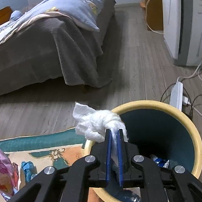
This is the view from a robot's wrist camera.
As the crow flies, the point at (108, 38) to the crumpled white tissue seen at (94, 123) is 50.1 inches.
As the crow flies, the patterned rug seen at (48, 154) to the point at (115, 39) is 46.2 inches.
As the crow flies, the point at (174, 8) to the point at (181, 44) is 9.2 inches.
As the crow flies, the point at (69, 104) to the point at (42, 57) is 12.3 inches.
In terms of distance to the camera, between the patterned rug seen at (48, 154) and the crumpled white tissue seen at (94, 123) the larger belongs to the patterned rug.
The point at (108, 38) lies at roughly 48.2 inches from the camera.
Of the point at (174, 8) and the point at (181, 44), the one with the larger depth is the point at (181, 44).
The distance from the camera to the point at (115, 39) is 46.2 inches.
